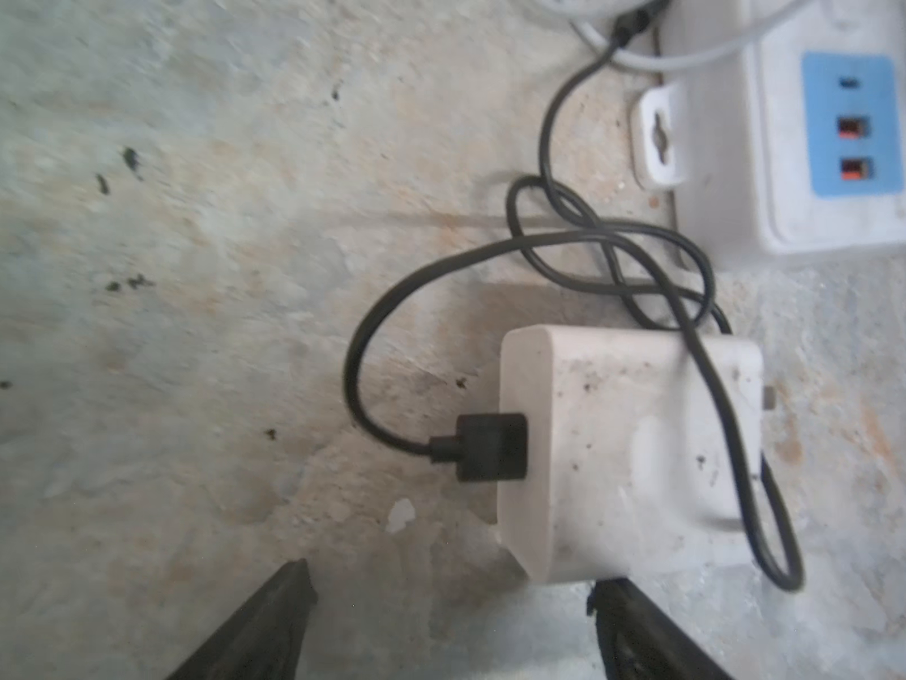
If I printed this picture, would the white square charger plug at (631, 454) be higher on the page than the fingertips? Yes.
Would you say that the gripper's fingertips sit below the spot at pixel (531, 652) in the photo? No.
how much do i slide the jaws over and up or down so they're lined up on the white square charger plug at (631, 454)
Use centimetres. 4.0 cm right, 3.4 cm up.
